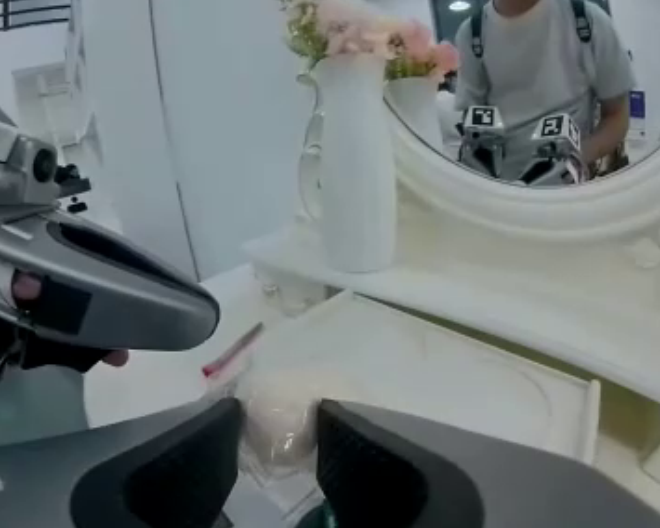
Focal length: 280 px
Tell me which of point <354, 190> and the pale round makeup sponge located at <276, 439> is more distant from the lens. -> Point <354, 190>
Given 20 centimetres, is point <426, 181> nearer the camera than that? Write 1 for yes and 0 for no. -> 0
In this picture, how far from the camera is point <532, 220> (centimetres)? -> 26.9 centimetres
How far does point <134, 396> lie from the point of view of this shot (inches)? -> 10.4 inches
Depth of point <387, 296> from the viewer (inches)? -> 11.7 inches
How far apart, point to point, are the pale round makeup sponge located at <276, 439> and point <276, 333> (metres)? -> 0.153 metres
